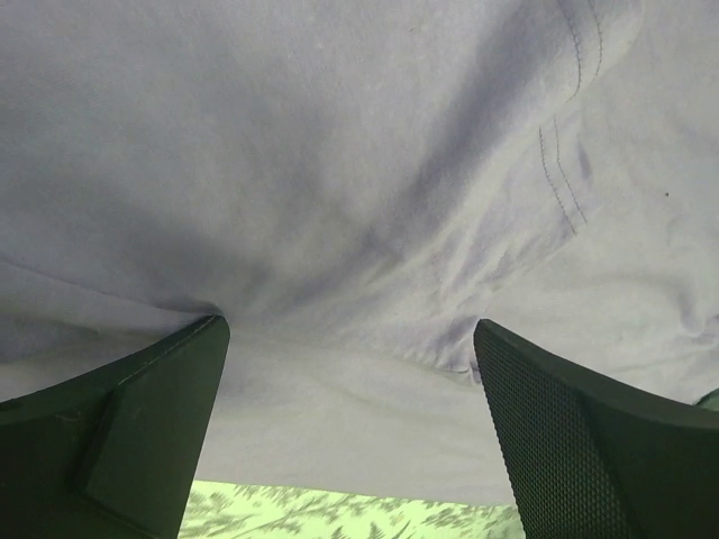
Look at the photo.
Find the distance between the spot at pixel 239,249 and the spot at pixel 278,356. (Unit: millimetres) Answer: Looks like 55 millimetres.
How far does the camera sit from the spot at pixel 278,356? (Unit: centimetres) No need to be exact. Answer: Estimated at 18 centimetres.
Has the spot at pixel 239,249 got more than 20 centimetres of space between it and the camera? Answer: No.
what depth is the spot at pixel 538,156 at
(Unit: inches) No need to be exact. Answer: Close to 7 inches.
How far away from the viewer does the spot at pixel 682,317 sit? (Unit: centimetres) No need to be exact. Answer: 32 centimetres, roughly.
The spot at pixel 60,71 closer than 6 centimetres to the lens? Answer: No.
